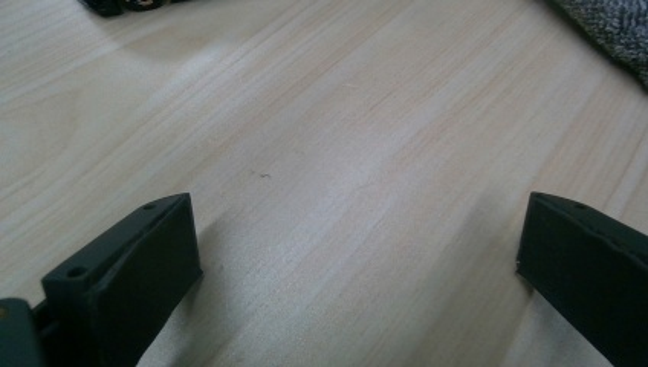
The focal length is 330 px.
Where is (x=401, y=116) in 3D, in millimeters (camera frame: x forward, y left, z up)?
(123, -28, 25)

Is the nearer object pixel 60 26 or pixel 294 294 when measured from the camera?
pixel 294 294

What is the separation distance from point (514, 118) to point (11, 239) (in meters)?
0.173

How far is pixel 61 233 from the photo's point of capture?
10.2cm

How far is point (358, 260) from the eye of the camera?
99 millimetres

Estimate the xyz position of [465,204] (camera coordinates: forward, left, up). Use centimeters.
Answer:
(10.7, -4.6, -0.7)

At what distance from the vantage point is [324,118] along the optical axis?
12.2cm

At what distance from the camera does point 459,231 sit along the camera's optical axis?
0.103 metres

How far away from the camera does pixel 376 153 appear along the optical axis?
11.5 cm

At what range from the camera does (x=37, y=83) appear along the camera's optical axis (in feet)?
0.420

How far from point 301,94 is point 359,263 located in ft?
0.222

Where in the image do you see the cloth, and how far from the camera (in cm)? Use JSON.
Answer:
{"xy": [612, 29], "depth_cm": 13.2}

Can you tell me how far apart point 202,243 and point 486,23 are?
0.148 m

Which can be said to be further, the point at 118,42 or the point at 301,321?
the point at 118,42

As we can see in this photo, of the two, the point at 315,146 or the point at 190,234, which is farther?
the point at 315,146

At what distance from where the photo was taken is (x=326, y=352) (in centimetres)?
8.8

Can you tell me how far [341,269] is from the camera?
0.098 m

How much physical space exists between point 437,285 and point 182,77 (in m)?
0.119
